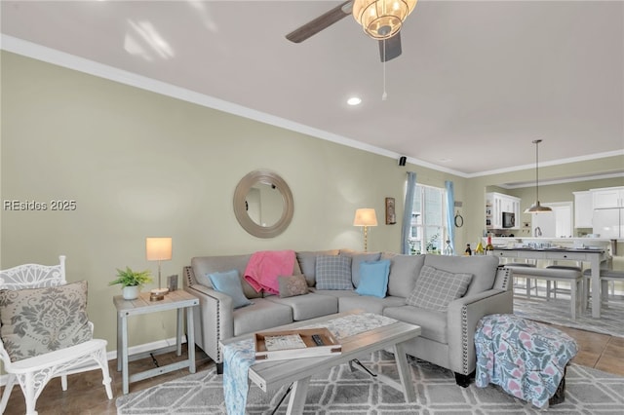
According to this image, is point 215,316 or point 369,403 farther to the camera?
point 215,316

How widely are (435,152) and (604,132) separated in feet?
7.80

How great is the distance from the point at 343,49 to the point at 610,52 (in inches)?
87.6

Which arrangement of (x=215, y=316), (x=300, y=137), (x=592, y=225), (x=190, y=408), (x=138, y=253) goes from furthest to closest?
(x=592, y=225), (x=300, y=137), (x=138, y=253), (x=215, y=316), (x=190, y=408)

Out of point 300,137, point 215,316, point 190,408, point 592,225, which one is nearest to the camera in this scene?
point 190,408

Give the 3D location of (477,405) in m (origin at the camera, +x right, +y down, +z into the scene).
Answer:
(1.12, 1.35, 2.23)

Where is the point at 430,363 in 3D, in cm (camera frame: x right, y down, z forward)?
(105, 139, 291)

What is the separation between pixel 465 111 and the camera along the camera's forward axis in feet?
13.4

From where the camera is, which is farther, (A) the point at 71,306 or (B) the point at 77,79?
(B) the point at 77,79

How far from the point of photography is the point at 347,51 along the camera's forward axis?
2.74 meters

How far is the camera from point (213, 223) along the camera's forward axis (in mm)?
3715

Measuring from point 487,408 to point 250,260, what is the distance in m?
2.48

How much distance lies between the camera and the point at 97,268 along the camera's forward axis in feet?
9.70

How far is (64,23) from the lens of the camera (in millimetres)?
2428

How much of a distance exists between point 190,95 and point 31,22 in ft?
4.54

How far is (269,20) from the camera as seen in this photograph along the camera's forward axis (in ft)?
7.75

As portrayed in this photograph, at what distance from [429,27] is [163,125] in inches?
104

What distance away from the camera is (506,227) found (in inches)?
338

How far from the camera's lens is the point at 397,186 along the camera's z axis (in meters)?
6.30

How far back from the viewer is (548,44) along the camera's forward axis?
262cm

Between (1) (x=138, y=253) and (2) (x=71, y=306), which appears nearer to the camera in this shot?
(2) (x=71, y=306)

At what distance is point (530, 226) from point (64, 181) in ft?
33.9

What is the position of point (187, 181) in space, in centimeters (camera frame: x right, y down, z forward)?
(-134, -28, 353)
